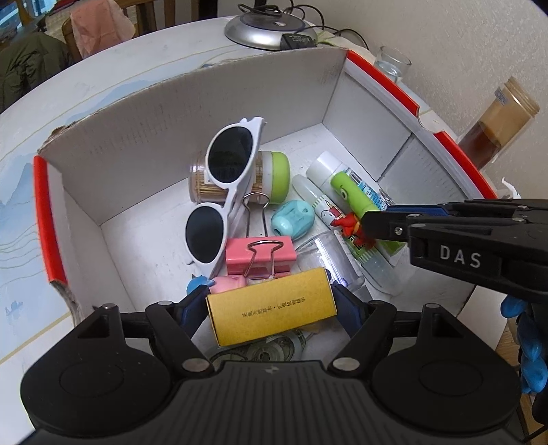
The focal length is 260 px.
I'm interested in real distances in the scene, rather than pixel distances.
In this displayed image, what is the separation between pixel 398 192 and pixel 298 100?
140 millimetres

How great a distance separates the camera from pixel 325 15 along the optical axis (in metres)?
0.48

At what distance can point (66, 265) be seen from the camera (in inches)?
3.83

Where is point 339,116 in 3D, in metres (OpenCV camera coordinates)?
(0.077, -0.126, 0.264)

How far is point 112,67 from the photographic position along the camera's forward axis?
312mm

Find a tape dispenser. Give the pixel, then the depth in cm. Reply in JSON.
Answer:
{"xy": [271, 349], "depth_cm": 16.4}

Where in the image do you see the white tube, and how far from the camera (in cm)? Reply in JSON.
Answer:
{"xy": [329, 168], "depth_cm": 22.4}

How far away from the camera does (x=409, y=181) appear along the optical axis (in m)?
0.23

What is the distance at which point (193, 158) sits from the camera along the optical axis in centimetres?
19.7

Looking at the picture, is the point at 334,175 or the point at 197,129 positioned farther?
the point at 334,175

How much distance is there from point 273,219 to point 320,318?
10.2 centimetres

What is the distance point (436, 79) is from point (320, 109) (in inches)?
13.76

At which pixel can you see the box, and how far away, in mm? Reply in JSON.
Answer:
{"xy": [171, 113], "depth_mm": 165}

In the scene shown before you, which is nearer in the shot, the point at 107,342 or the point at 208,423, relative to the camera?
the point at 208,423

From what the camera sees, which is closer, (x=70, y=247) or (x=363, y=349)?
(x=363, y=349)

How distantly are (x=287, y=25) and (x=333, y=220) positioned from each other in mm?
405

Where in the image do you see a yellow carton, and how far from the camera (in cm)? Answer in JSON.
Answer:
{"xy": [272, 306], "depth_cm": 12.8}

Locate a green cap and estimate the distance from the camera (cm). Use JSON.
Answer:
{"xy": [274, 175], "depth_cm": 19.8}

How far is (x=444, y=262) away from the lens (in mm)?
88

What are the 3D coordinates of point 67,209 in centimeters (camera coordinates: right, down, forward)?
(-13.9, -1.3, 13.4)

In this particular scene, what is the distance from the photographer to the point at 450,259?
0.278 ft

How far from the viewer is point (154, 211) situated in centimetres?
21.7
